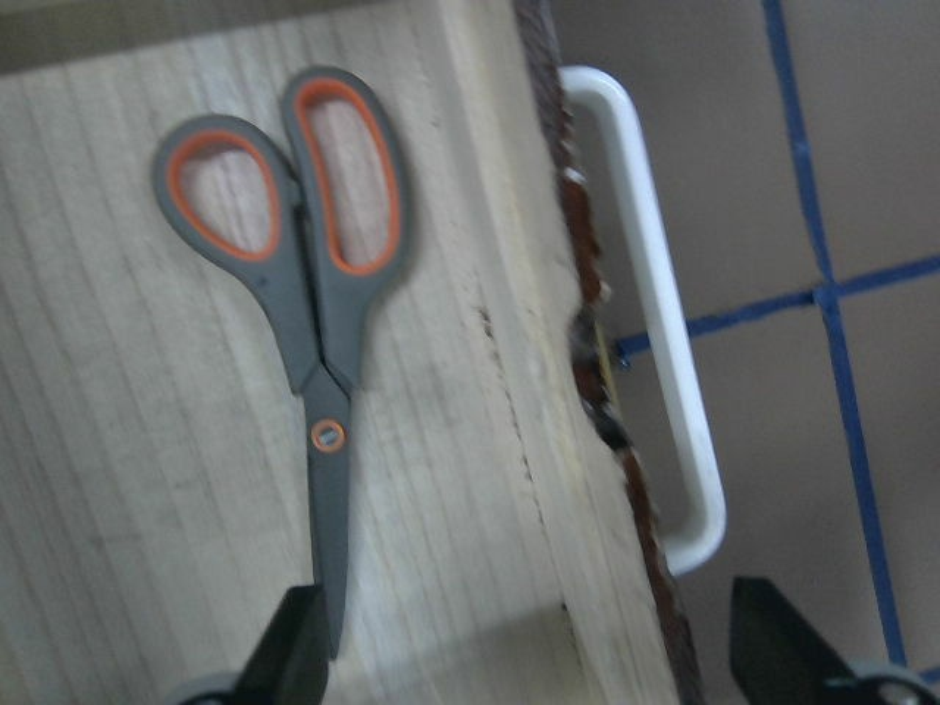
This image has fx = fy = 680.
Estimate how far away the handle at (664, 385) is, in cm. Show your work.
True size ≈ 16.1 cm
Edges: (595, 70), (703, 563)
Size in pixels = √((703 - 595)² + (563 - 70)²) = 505 px
Depth = focal length · true size / size in pixels = 680 · 16.1 / 505 = 21.7 cm
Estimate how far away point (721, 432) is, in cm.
36.8
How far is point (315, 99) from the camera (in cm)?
22.4
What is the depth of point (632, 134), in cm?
20.7
